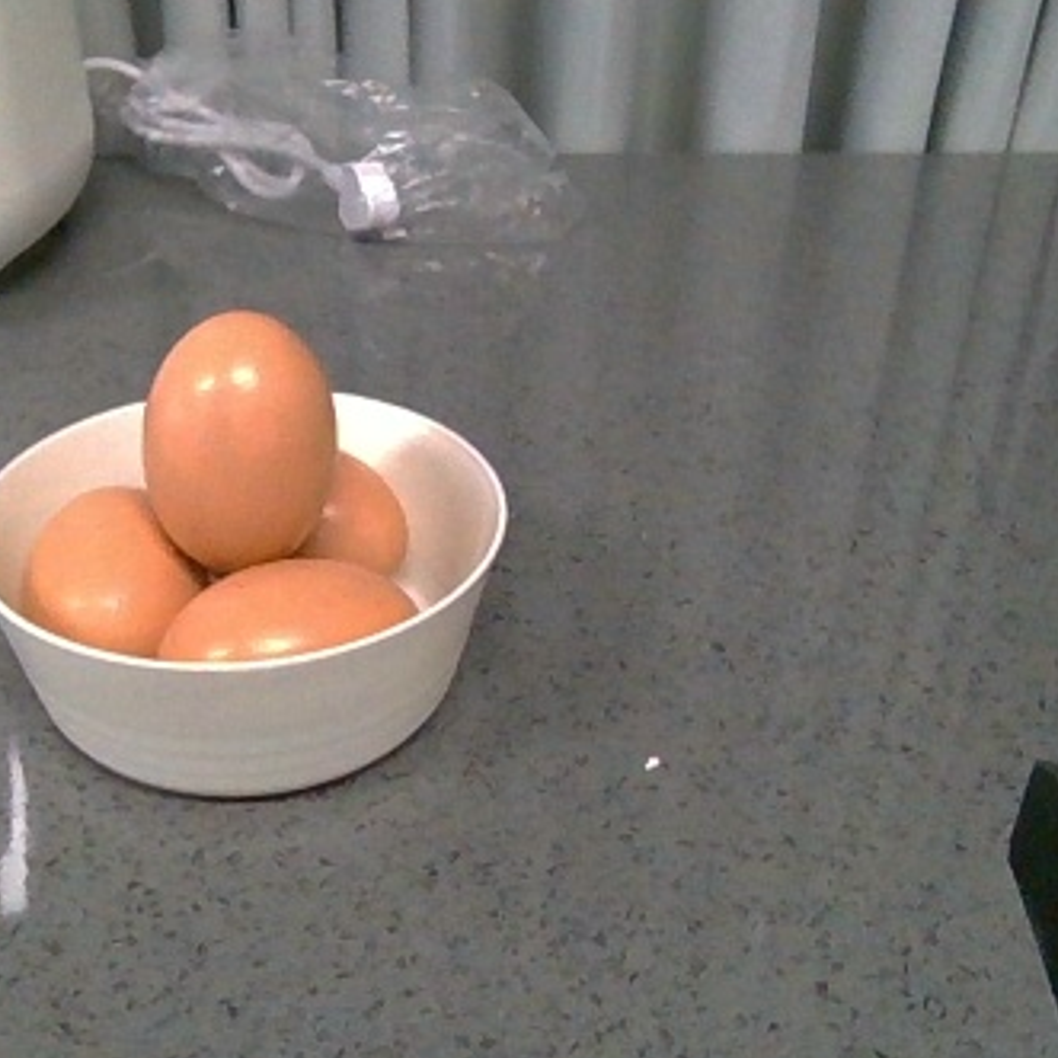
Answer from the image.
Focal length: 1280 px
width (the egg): 1.6 inches.
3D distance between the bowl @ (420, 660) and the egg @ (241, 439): 2.3 inches.
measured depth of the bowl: 10.1 inches.
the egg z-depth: 10.2 inches.
